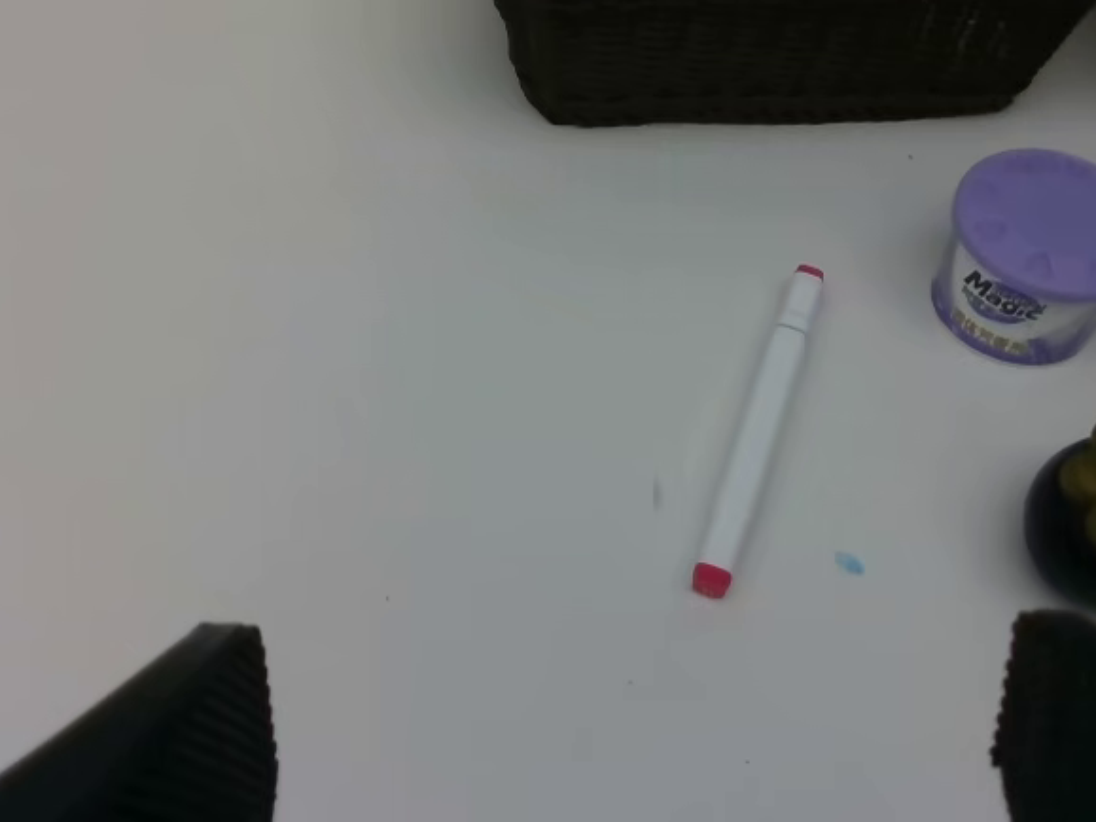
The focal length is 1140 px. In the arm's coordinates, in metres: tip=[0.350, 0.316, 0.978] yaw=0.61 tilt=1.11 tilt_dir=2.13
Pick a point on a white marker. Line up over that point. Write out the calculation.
White marker: at (761, 428)
Where the gripper would land: below the picture
Offset right in the picture ~ 0.108 m
Offset up in the picture ~ 0.276 m
Picture right, in the arm's axes = (cos(yaw), sin(yaw)) = (cos(0.61), sin(0.61)) = (0.820, 0.573)
Picture up, in the arm's axes = (-sin(yaw), cos(yaw)) = (-0.573, 0.820)
Move = offset right * picture right + offset up * picture up = 0.108 * (0.820, 0.573) + 0.276 * (-0.573, 0.820) = (-0.070, 0.288) m
Target = tip + move = (0.350, 0.316) + (-0.070, 0.288) = (0.280, 0.604) m
Length of the move = sqrt((-0.070)**2 + 0.288**2) = 0.296 m
Already lined up (within 0.02 m)? 0.296 >= 0.02, so no
